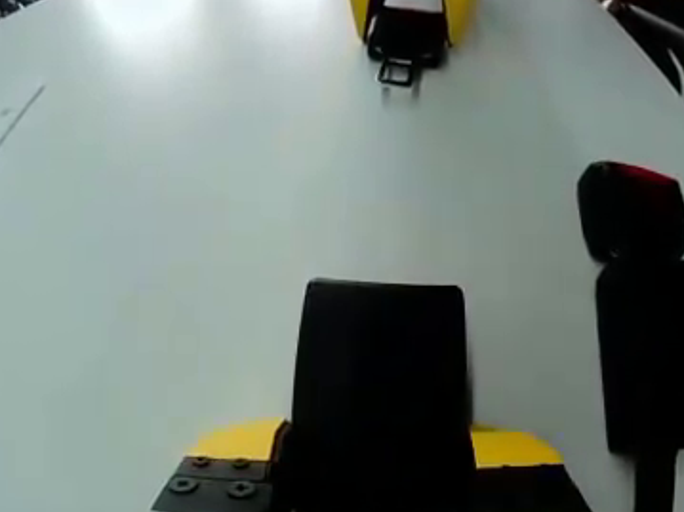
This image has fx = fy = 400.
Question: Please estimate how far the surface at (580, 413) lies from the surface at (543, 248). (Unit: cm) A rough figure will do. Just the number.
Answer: 7

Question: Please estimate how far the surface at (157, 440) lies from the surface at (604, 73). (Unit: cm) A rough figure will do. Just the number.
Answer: 36

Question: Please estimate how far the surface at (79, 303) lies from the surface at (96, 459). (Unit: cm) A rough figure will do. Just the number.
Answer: 7

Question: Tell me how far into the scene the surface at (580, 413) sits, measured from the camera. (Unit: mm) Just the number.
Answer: 121

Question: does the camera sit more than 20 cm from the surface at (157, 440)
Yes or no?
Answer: No.

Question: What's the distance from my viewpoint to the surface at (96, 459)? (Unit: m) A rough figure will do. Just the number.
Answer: 0.12

